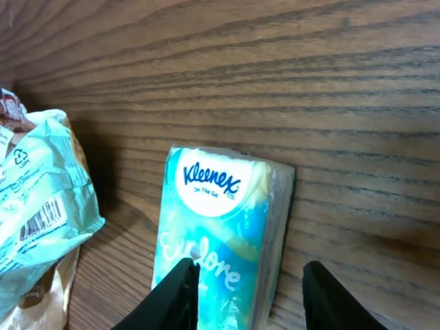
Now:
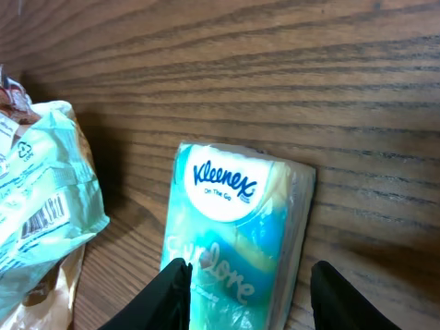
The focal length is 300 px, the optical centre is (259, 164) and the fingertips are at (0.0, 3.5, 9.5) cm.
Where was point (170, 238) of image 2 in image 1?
[163, 234]
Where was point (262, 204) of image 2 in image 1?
[246, 200]
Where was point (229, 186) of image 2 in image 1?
[216, 184]
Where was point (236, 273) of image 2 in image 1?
[224, 262]
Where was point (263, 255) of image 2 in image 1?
[247, 245]
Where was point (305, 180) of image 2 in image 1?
[285, 178]
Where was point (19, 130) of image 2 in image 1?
[14, 138]
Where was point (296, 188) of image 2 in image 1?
[276, 184]
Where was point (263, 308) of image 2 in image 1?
[248, 293]
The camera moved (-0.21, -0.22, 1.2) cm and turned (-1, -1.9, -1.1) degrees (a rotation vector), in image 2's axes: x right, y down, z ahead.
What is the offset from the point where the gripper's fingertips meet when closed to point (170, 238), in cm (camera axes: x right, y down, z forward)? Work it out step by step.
Match in image 1: (163, 234)
Lens distortion: small
With the camera's turn undone = (163, 234) rotated by (1, 1.9, 1.1) degrees = (173, 226)
Shift in y = 226 − 238 = -12 px
Pixels from centre = 226 − 164 = 62 px
Depth = (focal length × move down − pixels from centre × move ahead) / shift = (300 × (-0.22) − 62 × 1.2) / (-12) = (-66 − 74.4) / (-12) = -140.4 / (-12) = 11.7 cm
Right of the camera = (x − centre x) × depth / focal length = (170 − 259) × 11.7 / 300 = -3.5 cm
Down from the camera = (y − centre y) × depth / focal length = (238 − 164) × 11.7 / 300 = 2.9 cm
Offset = (right, down, depth) − fingertips = (-3.5, 2.9, 11.7) − (0.0, 3.5, 9.5) = (-3.5, -0.6, 2.2) cm
Would the fingertips close on that exact spot? no
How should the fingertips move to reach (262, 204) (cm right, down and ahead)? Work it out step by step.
Match in image 1: (246, 200)
Lens distortion: small
With the camera's turn undone = (246, 200) rotated by (1, 1.9, 1.1) degrees = (255, 195)
Shift in y = 195 − 204 = -9 px, too small to triangulate
Depth ≈ 10.0 cm
Right of the camera = (x − centre x) × depth / focal length = (262 − 259) × 10.0 / 300 = 0.1 cm
Down from the camera = (y − centre y) × depth / focal length = (204 − 164) × 10.0 / 300 = 1.3 cm
Offset = (right, down, depth) − fingertips = (0.1, 1.3, 10.0) − (0.0, 3.5, 9.5) = (0.1, -2.2, 0.5) cm
Would the fingertips close on that exact spot? maybe
